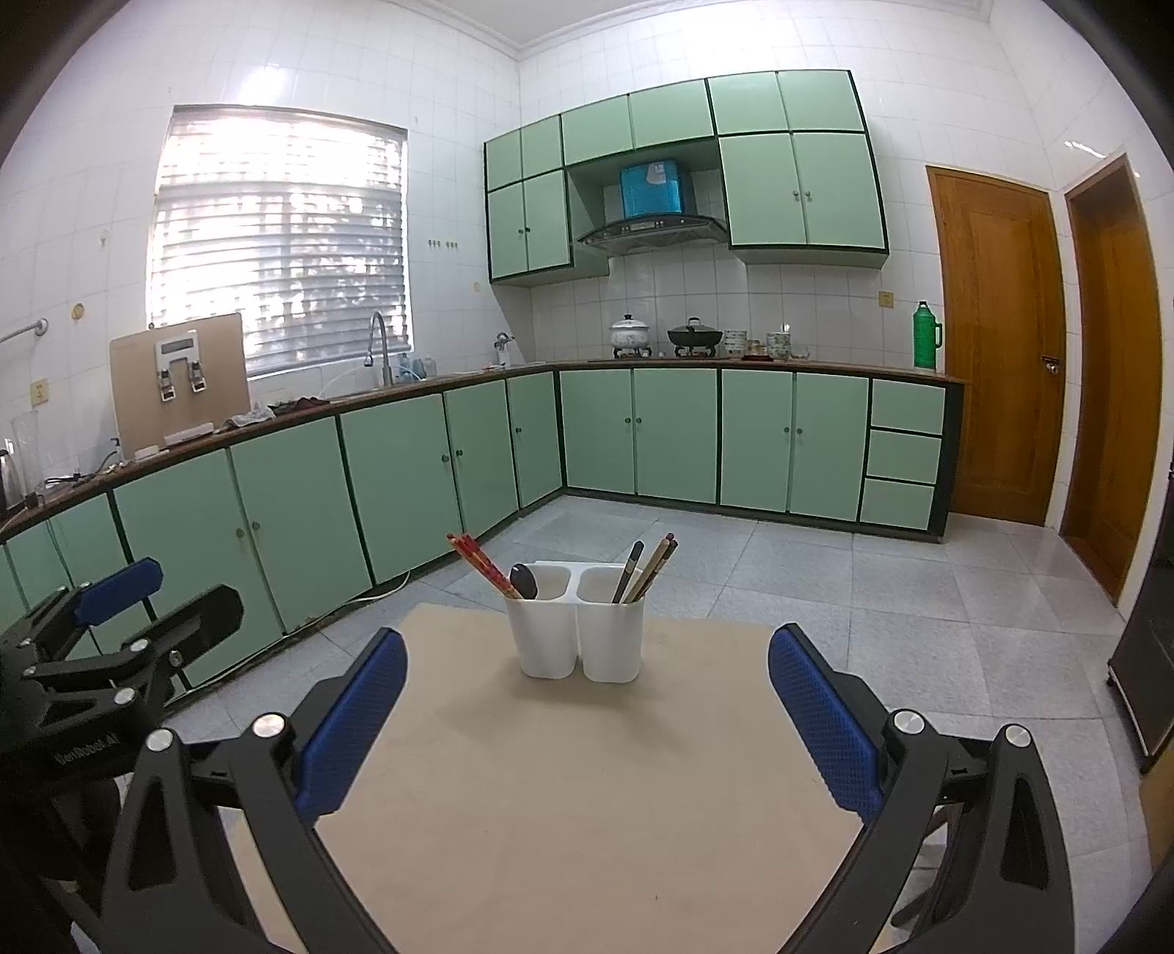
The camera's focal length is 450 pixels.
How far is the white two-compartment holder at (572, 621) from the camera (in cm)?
48.4
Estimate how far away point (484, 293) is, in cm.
265.2
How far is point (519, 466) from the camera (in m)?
2.341
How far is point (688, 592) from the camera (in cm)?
161.0
